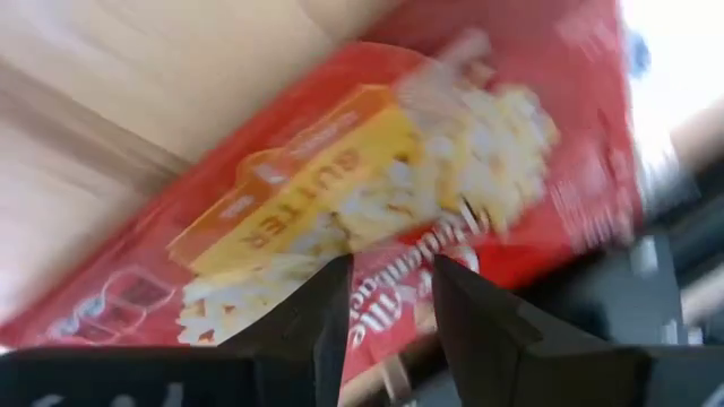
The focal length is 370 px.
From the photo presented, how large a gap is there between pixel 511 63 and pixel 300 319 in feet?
0.244

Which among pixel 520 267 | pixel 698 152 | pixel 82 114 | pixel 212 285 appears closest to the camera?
pixel 82 114

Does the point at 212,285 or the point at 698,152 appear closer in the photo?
the point at 212,285

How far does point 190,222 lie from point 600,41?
10.8 centimetres

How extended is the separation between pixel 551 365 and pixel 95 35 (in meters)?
0.093

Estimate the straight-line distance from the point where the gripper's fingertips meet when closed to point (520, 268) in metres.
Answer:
0.047

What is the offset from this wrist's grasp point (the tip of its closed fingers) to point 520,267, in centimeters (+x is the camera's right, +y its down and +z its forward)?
(4.5, 0.2, 1.4)

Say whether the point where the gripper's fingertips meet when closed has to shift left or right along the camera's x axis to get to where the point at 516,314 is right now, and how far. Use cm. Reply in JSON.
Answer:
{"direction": "right", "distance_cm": 1.9}

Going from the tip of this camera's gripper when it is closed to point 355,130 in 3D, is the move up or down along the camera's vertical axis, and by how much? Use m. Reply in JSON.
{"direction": "up", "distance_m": 0.036}

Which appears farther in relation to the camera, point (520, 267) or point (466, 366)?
point (520, 267)

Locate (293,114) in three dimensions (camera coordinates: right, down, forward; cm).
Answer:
(-1.4, -2.0, 8.0)

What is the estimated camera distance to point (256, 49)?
0.075 m

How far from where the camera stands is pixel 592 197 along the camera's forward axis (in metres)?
0.114

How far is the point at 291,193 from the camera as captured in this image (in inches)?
3.43

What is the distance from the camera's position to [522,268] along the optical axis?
0.406 ft

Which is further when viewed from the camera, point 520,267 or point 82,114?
point 520,267

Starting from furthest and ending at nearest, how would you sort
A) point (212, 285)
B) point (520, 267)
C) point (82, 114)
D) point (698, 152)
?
point (698, 152), point (520, 267), point (212, 285), point (82, 114)

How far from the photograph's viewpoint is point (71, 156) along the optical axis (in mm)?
75

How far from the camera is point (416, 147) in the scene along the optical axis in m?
0.089

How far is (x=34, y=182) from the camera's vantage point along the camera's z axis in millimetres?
76

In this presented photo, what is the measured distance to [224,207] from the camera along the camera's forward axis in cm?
8.6

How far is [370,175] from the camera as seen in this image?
90 mm

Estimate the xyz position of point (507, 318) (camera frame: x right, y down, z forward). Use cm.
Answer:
(2.7, 2.1, 6.6)

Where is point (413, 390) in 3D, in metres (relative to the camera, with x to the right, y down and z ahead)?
(0.024, 0.082, 0.160)

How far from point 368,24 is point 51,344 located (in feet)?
0.366

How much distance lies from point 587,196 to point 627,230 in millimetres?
36

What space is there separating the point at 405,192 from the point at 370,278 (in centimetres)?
2.9
